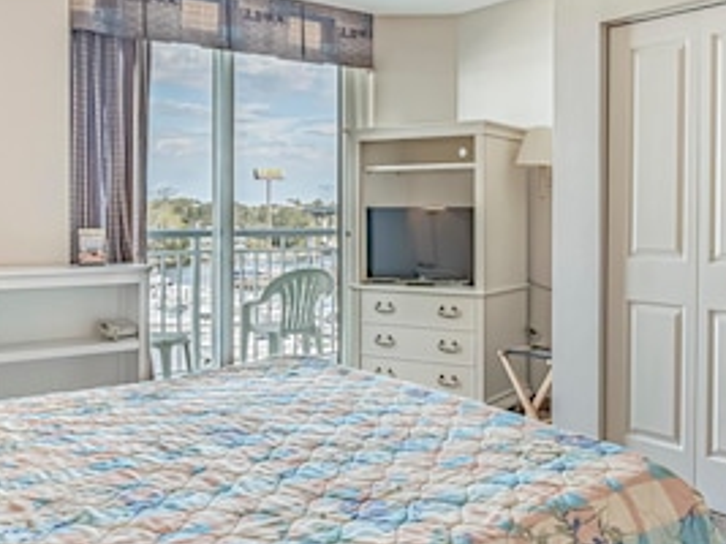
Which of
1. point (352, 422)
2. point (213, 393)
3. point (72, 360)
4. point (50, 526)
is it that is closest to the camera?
point (50, 526)

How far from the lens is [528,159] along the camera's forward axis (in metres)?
4.64

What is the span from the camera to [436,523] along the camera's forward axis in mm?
1500

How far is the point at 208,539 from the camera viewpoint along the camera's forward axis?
59.0 inches

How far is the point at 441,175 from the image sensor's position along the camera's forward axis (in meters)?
5.22

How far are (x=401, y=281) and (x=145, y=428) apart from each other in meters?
2.87

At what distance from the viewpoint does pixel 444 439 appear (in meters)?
2.02

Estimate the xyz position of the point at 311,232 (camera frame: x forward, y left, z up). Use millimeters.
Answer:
(5266, 306, 266)

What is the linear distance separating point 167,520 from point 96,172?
10.4 ft

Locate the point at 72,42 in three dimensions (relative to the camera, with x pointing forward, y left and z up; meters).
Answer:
(4.35, 1.48, 1.21)

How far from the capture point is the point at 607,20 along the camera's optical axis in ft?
11.0

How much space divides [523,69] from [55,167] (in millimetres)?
2711

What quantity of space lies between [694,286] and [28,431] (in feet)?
7.87

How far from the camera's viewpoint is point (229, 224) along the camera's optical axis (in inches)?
196

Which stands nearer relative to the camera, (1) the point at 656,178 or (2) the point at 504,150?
(1) the point at 656,178

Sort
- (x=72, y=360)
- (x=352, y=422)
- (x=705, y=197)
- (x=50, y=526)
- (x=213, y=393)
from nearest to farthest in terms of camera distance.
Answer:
1. (x=50, y=526)
2. (x=352, y=422)
3. (x=213, y=393)
4. (x=705, y=197)
5. (x=72, y=360)

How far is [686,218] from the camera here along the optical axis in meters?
3.17

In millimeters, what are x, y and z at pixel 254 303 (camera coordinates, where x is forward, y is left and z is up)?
(4967, 620, -173)

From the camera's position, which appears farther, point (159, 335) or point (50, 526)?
point (159, 335)

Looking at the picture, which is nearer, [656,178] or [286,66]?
[656,178]

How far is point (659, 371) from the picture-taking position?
3.32 m

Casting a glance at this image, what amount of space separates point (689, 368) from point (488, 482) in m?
1.84

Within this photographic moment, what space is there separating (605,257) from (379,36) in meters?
2.62
